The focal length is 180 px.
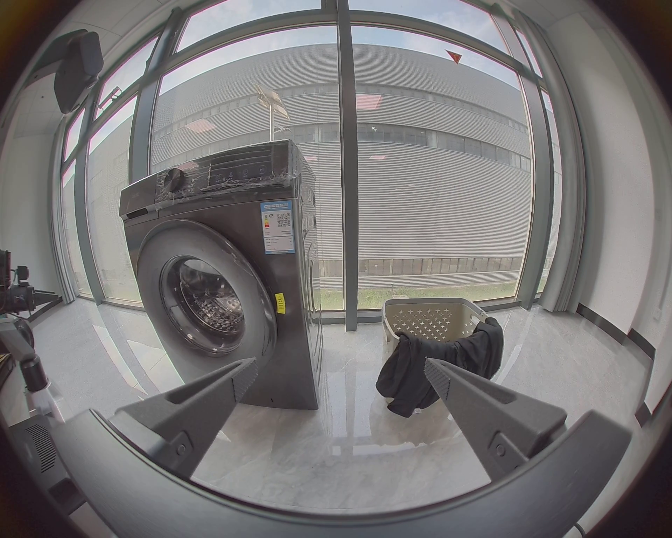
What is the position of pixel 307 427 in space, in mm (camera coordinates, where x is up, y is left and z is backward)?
(-552, 100, -507)

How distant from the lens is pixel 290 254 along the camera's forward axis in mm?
379

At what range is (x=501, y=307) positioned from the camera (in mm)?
1110

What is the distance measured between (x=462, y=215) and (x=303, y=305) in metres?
1.122

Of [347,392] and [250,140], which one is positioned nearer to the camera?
[347,392]

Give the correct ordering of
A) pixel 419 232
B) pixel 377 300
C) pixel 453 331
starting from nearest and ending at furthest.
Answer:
pixel 453 331
pixel 419 232
pixel 377 300

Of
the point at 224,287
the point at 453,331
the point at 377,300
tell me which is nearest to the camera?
the point at 224,287

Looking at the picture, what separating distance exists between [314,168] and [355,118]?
32.7cm

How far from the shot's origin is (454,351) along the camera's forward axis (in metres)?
0.432

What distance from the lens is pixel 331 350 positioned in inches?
35.45

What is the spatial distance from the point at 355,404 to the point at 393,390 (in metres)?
0.214

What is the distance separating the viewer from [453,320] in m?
0.677

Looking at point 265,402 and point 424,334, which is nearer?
point 265,402

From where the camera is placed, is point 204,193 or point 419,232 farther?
point 419,232

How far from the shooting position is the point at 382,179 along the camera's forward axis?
0.924 m

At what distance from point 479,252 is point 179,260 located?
5.117 ft

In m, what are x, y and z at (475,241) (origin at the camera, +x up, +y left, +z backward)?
(0.184, -0.933, -1.033)

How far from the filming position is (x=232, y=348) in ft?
1.522

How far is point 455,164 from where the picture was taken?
2.876ft

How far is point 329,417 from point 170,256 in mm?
717

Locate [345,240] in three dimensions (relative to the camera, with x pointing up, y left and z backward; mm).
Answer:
(142, -46, -878)

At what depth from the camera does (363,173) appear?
0.915 metres

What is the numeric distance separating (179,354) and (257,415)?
1.190 feet
